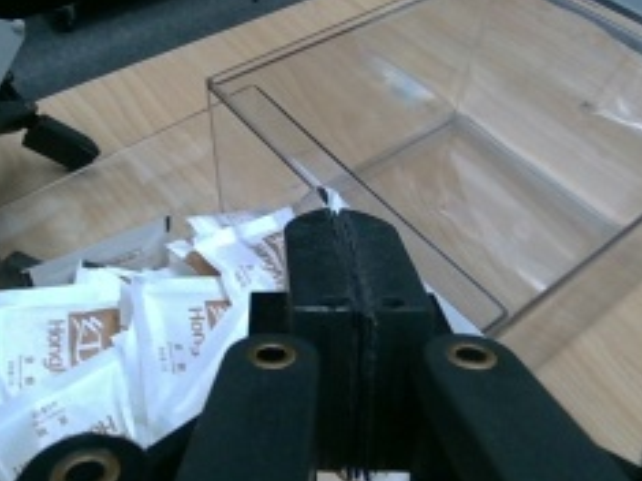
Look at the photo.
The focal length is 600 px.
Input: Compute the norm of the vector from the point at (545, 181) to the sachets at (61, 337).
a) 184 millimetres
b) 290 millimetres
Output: b)
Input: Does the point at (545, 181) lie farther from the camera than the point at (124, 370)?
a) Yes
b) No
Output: a)
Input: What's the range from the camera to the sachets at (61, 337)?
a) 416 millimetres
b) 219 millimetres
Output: b)
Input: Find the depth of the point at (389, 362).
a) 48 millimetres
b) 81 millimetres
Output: b)
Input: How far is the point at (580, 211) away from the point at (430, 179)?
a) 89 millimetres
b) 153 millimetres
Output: a)
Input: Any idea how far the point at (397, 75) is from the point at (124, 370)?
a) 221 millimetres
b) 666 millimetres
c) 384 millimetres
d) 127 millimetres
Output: a)
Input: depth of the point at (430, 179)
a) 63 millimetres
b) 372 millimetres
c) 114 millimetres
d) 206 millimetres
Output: b)
